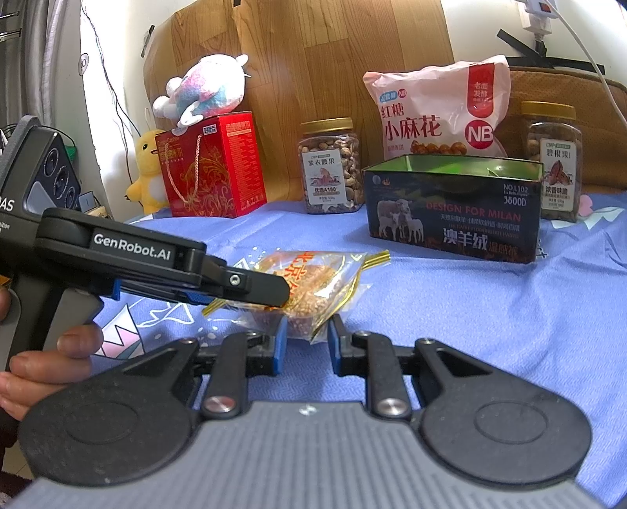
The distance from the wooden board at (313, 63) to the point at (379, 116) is 6.4 inches.
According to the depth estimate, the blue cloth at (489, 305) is 7.4 inches from the camera.
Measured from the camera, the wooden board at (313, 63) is 18.3 inches away.
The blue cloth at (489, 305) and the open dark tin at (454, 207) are 4.4 inches apart.
